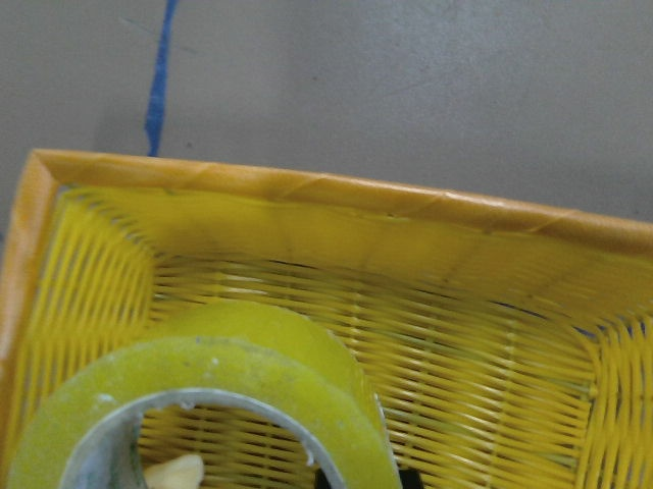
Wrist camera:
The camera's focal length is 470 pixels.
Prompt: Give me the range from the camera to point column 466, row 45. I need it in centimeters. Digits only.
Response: 23.8

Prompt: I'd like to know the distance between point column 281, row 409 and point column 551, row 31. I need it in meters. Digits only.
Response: 0.227

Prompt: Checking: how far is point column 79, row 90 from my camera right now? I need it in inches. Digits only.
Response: 10.0

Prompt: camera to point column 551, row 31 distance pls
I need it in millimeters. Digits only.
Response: 234

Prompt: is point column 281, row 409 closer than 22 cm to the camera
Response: yes

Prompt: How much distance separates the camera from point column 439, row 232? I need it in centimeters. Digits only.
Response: 18.0

